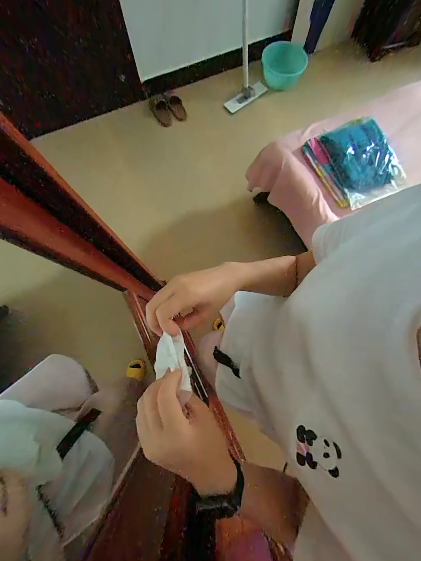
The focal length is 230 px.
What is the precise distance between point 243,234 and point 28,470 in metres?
1.16

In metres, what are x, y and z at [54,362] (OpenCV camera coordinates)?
(-0.477, 0.252, 0.692)

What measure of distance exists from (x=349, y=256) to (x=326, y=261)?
34mm

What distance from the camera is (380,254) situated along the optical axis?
241 millimetres

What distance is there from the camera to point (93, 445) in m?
0.49

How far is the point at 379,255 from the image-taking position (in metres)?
0.24

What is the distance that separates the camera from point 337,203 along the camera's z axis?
915mm

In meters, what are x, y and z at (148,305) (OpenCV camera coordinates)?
(-0.073, 0.029, 0.265)

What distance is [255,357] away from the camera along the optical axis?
0.39 metres

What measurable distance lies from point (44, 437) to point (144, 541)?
11.94 inches

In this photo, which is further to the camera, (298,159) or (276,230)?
(276,230)

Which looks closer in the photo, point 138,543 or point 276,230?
point 138,543

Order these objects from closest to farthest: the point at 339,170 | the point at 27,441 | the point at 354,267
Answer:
the point at 354,267 → the point at 27,441 → the point at 339,170

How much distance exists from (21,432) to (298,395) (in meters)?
0.54

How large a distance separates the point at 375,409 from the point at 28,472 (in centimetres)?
56.8

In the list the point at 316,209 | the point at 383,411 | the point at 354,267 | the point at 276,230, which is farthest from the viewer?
the point at 276,230

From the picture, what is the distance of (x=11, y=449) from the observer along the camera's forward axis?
423mm

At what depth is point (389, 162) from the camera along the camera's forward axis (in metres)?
0.90

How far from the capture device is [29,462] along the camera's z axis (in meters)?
0.42

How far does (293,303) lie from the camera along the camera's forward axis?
0.33 meters

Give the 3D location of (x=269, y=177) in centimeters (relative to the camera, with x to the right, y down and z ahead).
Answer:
(31.6, -55.3, 121.7)

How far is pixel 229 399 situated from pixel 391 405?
1.052ft
